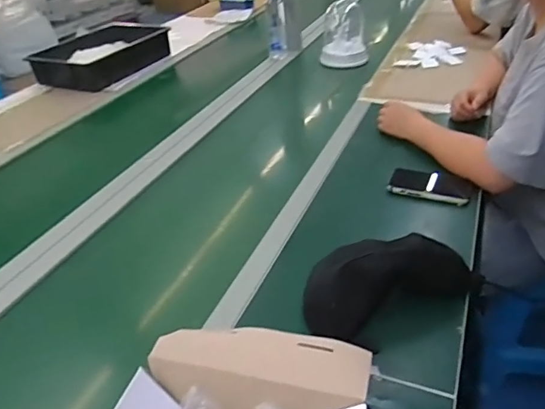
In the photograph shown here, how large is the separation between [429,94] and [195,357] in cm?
110.1

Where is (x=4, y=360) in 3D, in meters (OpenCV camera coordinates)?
(-0.708, 0.414, 1.294)

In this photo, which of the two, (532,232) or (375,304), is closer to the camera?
(375,304)

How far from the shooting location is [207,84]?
2279 millimetres

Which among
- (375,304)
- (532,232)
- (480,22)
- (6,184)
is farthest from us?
(480,22)

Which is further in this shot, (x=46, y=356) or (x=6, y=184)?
(x=46, y=356)

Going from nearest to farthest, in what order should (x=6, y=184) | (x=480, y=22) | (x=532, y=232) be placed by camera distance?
(x=532, y=232) < (x=6, y=184) < (x=480, y=22)

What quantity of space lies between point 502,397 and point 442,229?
2.492 ft

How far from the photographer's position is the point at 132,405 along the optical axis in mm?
470

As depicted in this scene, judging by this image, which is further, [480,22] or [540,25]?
[480,22]

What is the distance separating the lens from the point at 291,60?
64.39 inches

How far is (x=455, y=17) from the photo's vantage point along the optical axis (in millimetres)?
1725

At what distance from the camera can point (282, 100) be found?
1.690 metres

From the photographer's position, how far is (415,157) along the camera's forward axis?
100.0 centimetres

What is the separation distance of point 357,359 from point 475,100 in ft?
2.610

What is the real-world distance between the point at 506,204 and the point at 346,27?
792 millimetres

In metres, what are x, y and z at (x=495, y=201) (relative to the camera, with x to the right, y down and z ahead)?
(0.520, -0.007, 1.069)

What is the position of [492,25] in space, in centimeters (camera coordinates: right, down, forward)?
(75.0, -60.7, 157.9)

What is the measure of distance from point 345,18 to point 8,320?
1325 millimetres

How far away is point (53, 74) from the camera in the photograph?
58.04 inches

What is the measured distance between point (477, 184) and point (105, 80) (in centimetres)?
108.0

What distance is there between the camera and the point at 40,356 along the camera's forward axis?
1.408 meters

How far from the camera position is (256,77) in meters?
1.584
